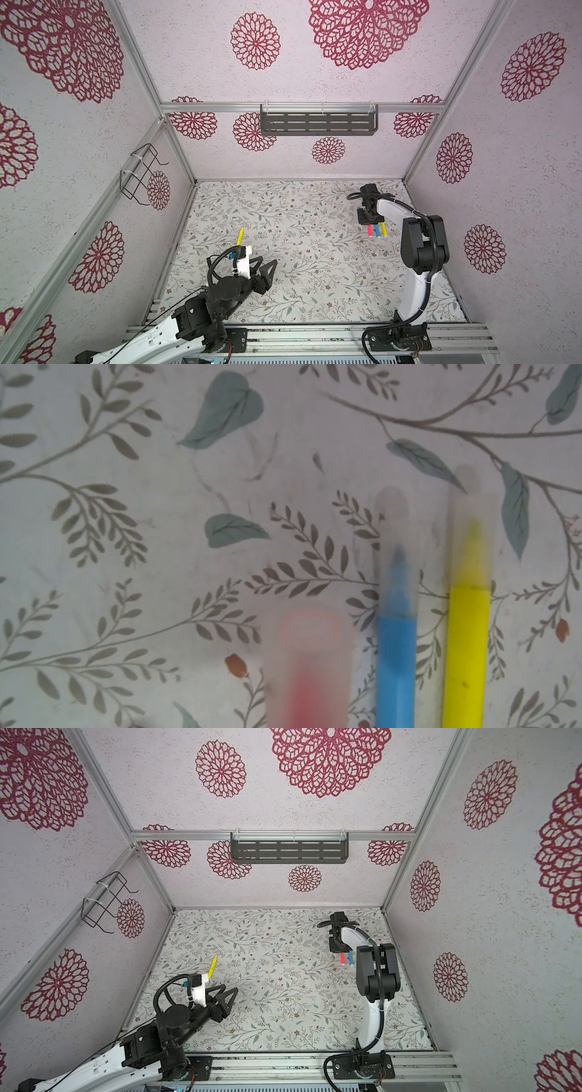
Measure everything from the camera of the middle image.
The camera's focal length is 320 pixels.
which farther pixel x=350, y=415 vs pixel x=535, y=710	pixel x=535, y=710
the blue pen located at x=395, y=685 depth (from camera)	11.9 centimeters
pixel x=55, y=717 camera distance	11.1 centimeters
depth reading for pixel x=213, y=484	11.7 centimeters
